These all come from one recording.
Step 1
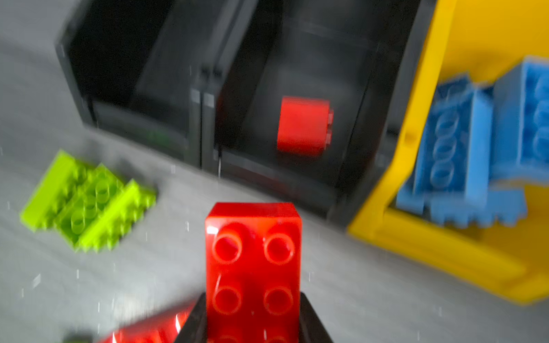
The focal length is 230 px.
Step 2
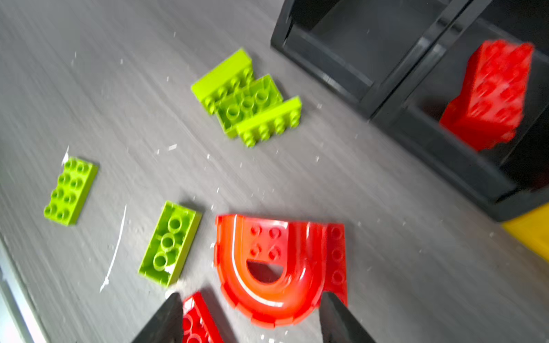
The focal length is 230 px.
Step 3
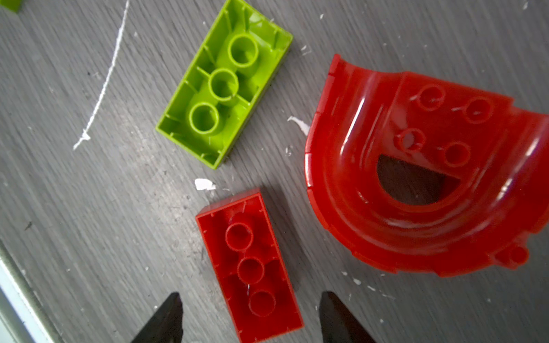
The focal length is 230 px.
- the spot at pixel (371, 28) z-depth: 0.122 m.
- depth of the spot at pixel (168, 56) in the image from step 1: 0.236 m.
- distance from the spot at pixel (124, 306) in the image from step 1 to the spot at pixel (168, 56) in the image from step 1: 0.231 m.
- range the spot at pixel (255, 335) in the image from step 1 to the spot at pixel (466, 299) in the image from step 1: 0.201 m.
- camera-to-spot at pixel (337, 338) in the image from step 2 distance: 0.078 m.
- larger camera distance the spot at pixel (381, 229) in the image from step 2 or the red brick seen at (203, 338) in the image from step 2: The spot at pixel (381, 229) in the image from step 2.
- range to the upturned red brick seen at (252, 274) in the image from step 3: 0.107 m.
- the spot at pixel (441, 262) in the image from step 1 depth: 0.162 m.
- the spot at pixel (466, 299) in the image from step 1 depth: 0.193 m.
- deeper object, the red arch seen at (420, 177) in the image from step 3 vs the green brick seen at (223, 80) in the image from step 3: The red arch.
